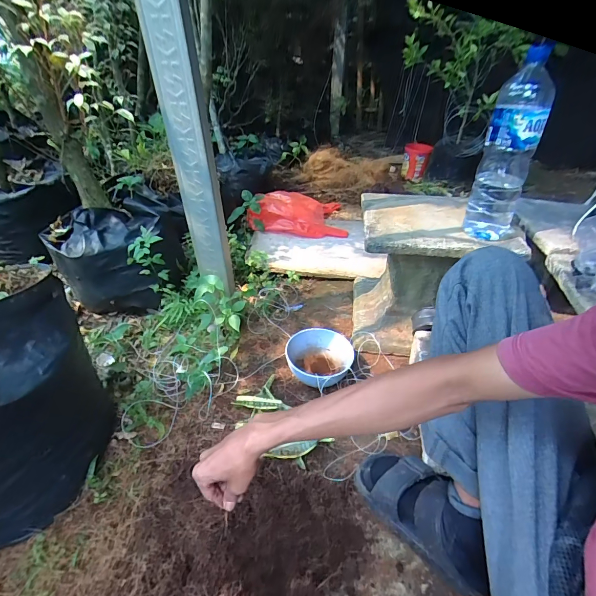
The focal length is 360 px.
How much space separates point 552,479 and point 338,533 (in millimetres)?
328

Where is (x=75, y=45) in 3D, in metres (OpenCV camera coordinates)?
(-0.487, -0.552, 0.783)

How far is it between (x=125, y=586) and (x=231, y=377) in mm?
391

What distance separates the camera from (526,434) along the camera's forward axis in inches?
14.17

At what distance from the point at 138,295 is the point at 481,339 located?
2.700ft

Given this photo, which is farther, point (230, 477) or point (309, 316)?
point (309, 316)

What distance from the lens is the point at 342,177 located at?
169.3cm

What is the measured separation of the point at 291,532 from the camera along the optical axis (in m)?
0.529

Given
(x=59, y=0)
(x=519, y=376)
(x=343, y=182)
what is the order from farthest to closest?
(x=343, y=182) > (x=59, y=0) > (x=519, y=376)

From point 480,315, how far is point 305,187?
147.1 centimetres

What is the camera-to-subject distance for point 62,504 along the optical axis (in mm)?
582

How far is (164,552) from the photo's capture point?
500 millimetres

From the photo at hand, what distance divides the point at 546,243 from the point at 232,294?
668mm

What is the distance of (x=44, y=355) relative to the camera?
0.526m

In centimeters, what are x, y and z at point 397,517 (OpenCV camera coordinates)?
(15.2, 33.7, 54.9)

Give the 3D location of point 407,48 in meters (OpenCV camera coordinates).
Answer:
(0.391, -0.889, 1.274)

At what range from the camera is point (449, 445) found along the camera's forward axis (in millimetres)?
483

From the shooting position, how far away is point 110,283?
3.052 ft

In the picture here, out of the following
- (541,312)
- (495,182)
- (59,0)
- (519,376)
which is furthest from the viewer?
(59,0)

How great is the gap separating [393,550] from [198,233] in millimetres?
686

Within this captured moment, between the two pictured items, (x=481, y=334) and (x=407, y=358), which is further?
(x=407, y=358)

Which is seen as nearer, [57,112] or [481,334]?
[481,334]

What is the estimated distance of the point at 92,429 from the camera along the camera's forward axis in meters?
0.640
